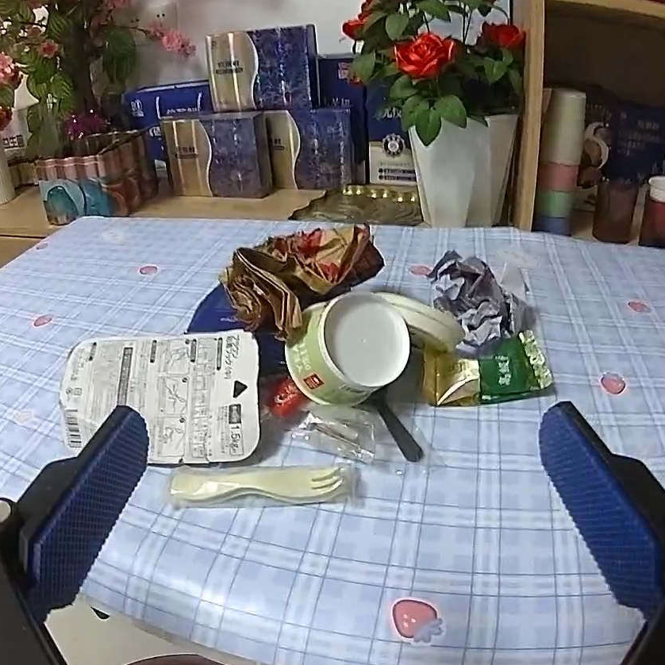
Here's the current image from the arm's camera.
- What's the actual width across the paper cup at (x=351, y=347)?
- Around 94 millimetres.
